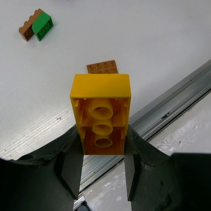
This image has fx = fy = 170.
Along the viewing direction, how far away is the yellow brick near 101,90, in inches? Close to 3.7 in.
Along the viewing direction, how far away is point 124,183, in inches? Close to 14.2 in.
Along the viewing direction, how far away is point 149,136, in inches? Close to 15.4 in.
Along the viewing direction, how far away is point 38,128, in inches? Close to 13.7 in.
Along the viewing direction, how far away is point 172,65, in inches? Close to 16.1 in.
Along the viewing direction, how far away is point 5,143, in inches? Close to 13.3 in.
